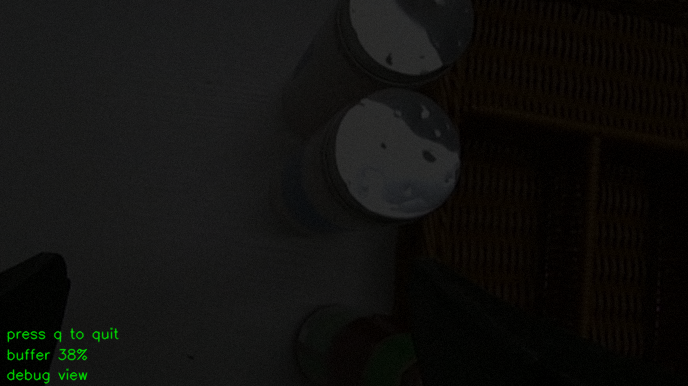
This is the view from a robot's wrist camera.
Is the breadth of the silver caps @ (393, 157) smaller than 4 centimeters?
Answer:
no
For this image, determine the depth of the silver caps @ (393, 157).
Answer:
26 centimeters
